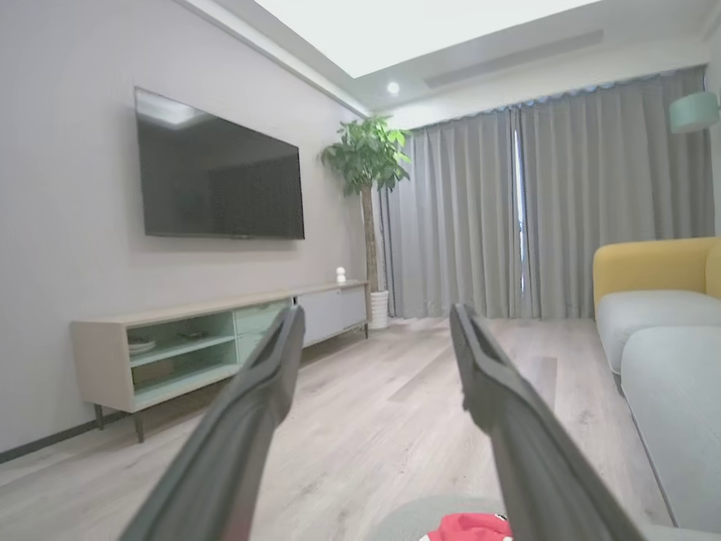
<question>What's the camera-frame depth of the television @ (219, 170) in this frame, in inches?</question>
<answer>Around 85 inches.</answer>
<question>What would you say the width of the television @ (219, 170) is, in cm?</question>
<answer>Around 71 centimeters.</answer>
